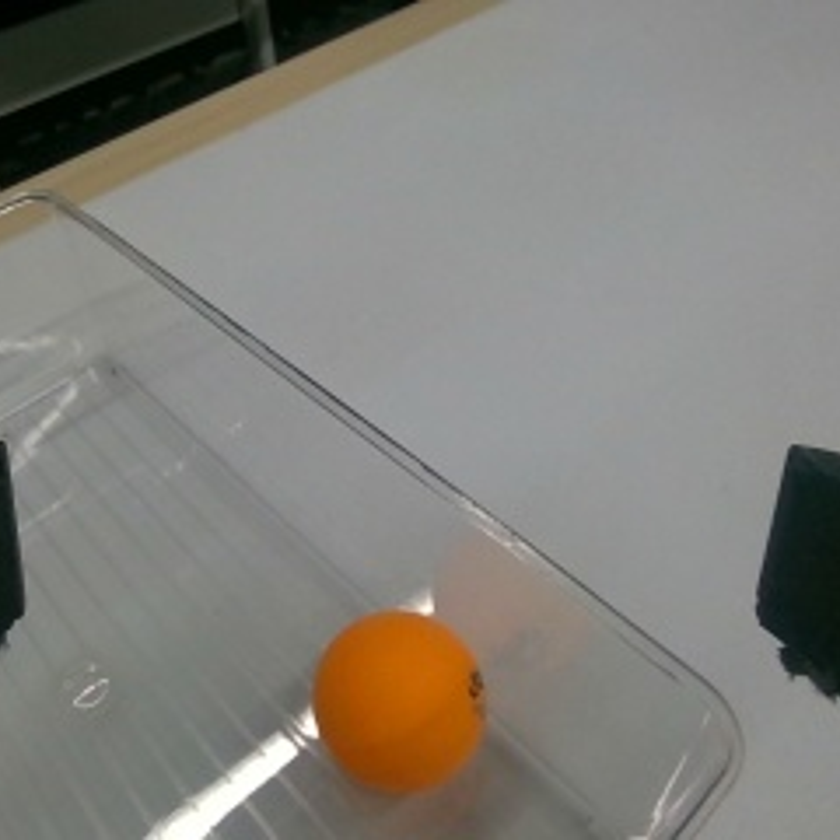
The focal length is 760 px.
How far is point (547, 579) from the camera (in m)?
0.143
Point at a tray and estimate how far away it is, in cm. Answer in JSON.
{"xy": [232, 519], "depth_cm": 25.0}
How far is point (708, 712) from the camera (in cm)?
12.2
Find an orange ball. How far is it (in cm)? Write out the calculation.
Position in the image: (397, 694)
Edges: (397, 614), (397, 792)
Size in pixels = 792 - 614 = 178 px
Actual size ~ 3.9 cm
Distance from the camera = focal length * actual size / size in pixels = 760 * 3.9 / 178 = 16.7 cm
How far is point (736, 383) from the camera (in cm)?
26.7
